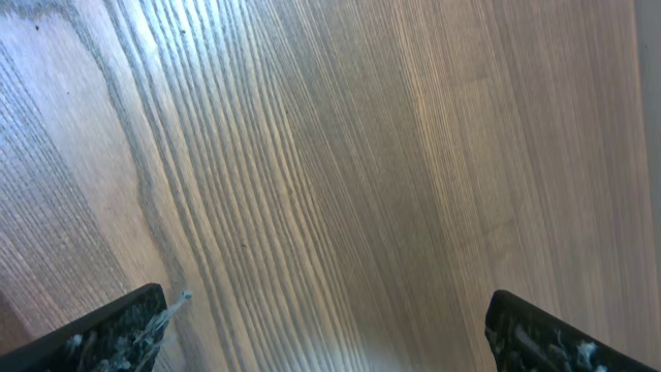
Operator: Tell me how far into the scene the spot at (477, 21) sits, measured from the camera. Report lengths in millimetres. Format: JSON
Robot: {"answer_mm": 336}
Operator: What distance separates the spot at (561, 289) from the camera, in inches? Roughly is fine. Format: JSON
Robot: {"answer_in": 17}
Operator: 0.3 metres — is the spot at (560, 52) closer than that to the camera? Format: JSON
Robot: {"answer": false}
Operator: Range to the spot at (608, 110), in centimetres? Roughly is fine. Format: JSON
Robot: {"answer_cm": 44}
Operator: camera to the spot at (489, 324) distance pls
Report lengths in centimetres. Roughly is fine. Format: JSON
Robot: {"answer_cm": 10}
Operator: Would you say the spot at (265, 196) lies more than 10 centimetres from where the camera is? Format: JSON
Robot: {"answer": true}
